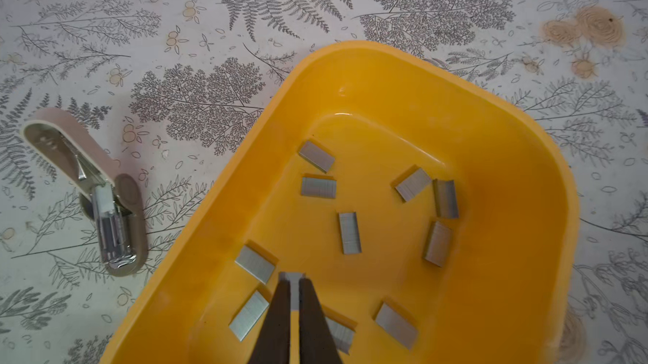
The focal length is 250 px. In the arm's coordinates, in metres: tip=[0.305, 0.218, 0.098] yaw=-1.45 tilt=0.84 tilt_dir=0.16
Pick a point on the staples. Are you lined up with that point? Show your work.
Staples: at (349, 233)
Spot straight below the gripper: (297, 276)
Error right in the picture: about 0.039 m
Error up in the picture: about 0.028 m
Picture right, in the arm's axes = (cos(yaw), sin(yaw)) = (cos(-1.45), sin(-1.45)) = (0.121, -0.993)
Picture up, in the arm's axes = (-sin(yaw), cos(yaw)) = (0.993, 0.121)
Move = error right * picture right + error up * picture up = 0.039 * (0.121, -0.993) + 0.028 * (0.993, 0.121) = (0.033, -0.035) m
New position = tip + move = (0.305, 0.218) + (0.033, -0.035) = (0.338, 0.183) m
Length of the move = sqrt(0.033^2 + (-0.035)^2) = 0.048 m
Lined up (within 0.02 m)? 0.048 >= 0.02, so no
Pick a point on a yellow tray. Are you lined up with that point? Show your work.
Yellow tray: at (365, 67)
Spot straight below the gripper: (297, 276)
Error right in the picture: about 0.049 m
Error up in the picture: about 0.122 m
Picture right, in the arm's axes = (cos(yaw), sin(yaw)) = (cos(-1.45), sin(-1.45)) = (0.121, -0.993)
Picture up, in the arm's axes = (-sin(yaw), cos(yaw)) = (0.993, 0.121)
Move = error right * picture right + error up * picture up = 0.049 * (0.121, -0.993) + 0.122 * (0.993, 0.121) = (0.127, -0.034) m
New position = tip + move = (0.305, 0.218) + (0.127, -0.034) = (0.432, 0.184) m
Length of the move = sqrt(0.127^2 + (-0.034)^2) = 0.131 m
Lined up (within 0.02 m)? 0.131 >= 0.02, so no
